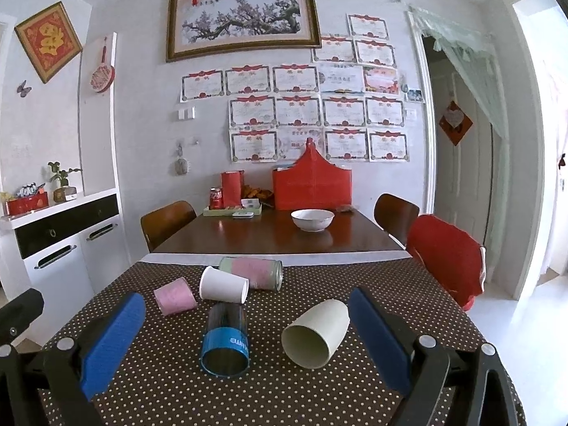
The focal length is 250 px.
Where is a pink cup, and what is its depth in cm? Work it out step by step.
Pixel: (175, 297)
Edges: (167, 283), (181, 311)
Size in the image = √((181 − 167)² + (311 − 283)²) = 31 px
True size ≈ 6.1 cm
Depth = focal length × true size / size in the image = 250 × 6.1 / 31 = 49.2 cm
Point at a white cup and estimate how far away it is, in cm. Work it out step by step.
Pixel: (221, 286)
Edges: (199, 281), (248, 288)
Size in the image = √((248 − 199)² + (288 − 281)²) = 49 px
True size ≈ 10.0 cm
Depth = focal length × true size / size in the image = 250 × 10.0 / 49 = 51.0 cm
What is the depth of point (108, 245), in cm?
152.2
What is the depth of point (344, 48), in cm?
121.5
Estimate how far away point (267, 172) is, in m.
1.49
